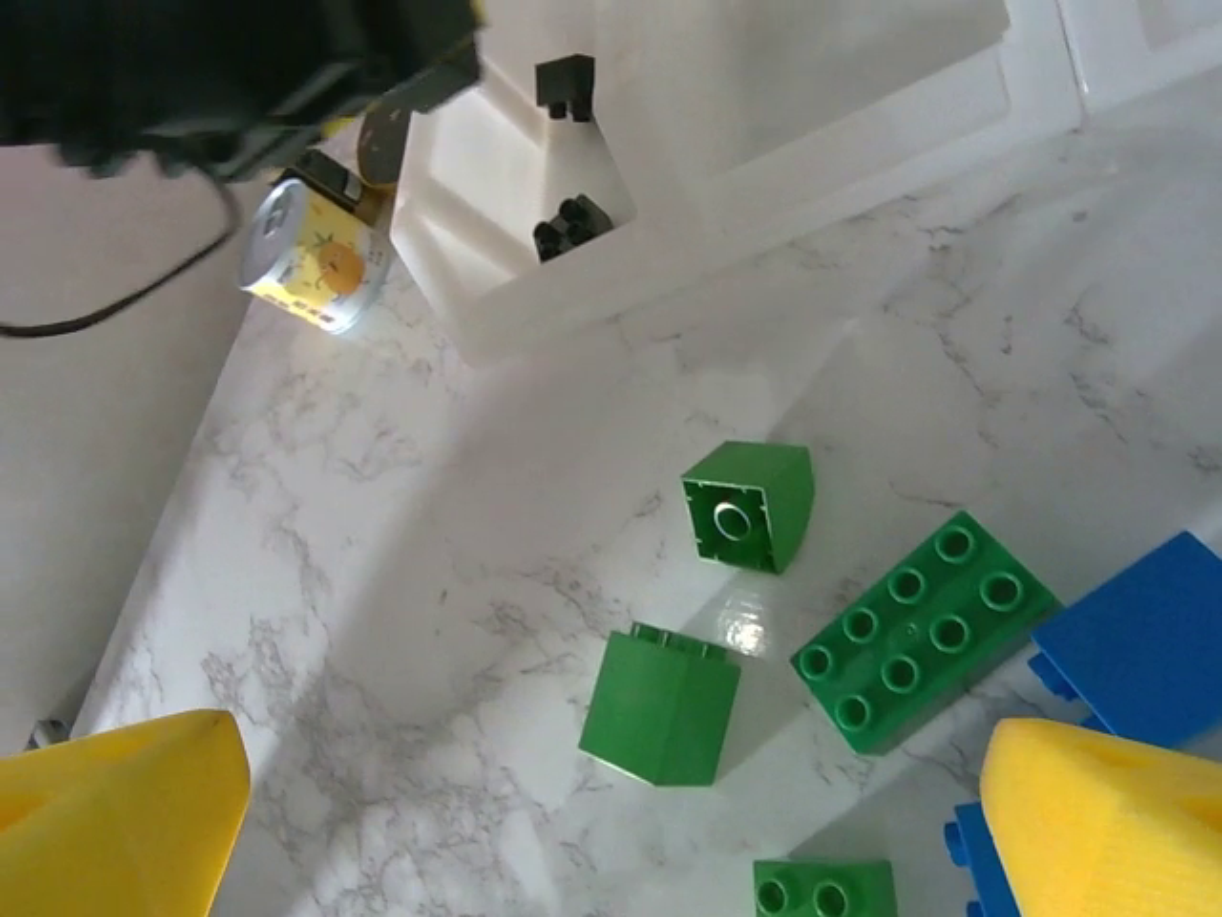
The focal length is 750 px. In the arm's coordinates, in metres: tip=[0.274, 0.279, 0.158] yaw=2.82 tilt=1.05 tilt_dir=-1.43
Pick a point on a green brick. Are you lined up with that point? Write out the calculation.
Green brick: at (936, 625)
Spot straight below the gripper: (956, 795)
Offset right in the picture ≈ 0.010 m (measured parallel to the ground, though from here the point appears left of the landing spot)
Offset up in the picture ≈ 0.038 m
Picture right, in the arm's axes = (cos(yaw), sin(yaw)) = (cos(2.82), sin(2.82)) = (-0.949, 0.316)
Picture up, in the arm's axes = (-sin(yaw), cos(yaw)) = (-0.316, -0.949)
Move = offset right × picture right + offset up × picture up = 0.010 × (-0.949, 0.316) + 0.038 × (-0.316, -0.949) = (-0.021, -0.033) m
Target = tip + move = (0.274, 0.279) + (-0.021, -0.033) = (0.253, 0.246) m
Distance to move = √((-0.021)² + (-0.033)²) = 0.039 m
Lined up (within 0.02 m)? 0.039 ≥ 0.02, so no
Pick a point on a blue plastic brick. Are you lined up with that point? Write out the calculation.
Blue plastic brick: at (1135, 650)
Spot straight below the gripper: (956, 795)
Offset right in the picture ≈ 0.051 m
Offset up in the picture ≈ 0.025 m
Picture right, in the arm's axes = (cos(yaw), sin(yaw)) = (cos(2.82), sin(2.82)) = (-0.949, 0.316)
Picture up, in the arm's axes = (-sin(yaw), cos(yaw)) = (-0.316, -0.949)
Move = offset right × picture right + offset up × picture up = 0.051 × (-0.949, 0.316) + 0.025 × (-0.316, -0.949) = (-0.056, -0.008) m
Target = tip + move = (0.274, 0.279) + (-0.056, -0.008) = (0.218, 0.271) m
Distance to move = √((-0.056)² + (-0.008)²) = 0.057 m
Lined up (within 0.02 m)? 0.057 ≥ 0.02, so no
